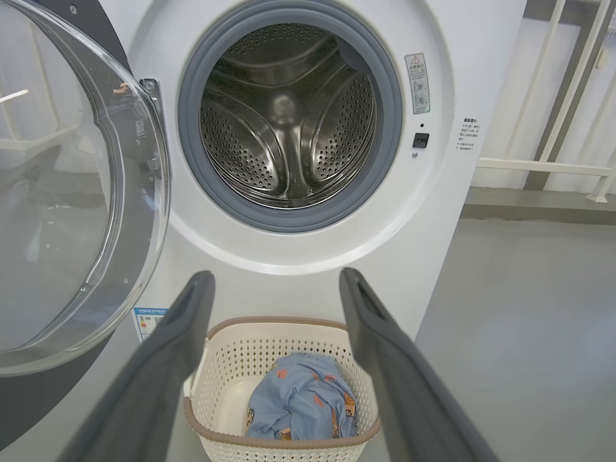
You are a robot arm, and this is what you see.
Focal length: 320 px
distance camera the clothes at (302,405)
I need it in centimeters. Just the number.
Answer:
47.0
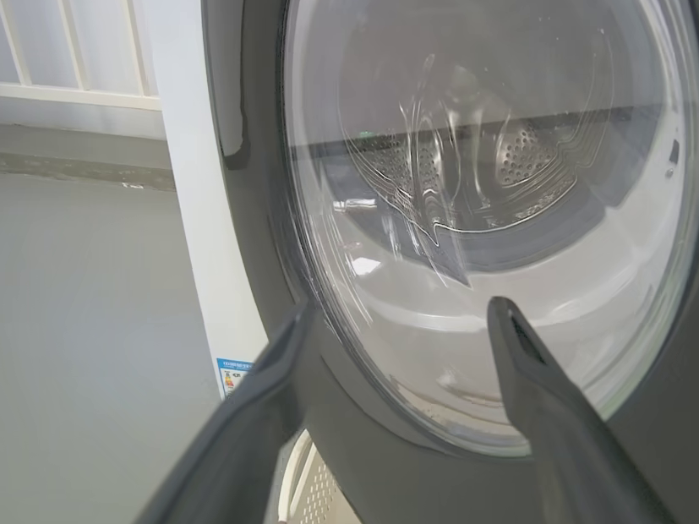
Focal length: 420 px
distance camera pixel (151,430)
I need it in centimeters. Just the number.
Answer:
63.8
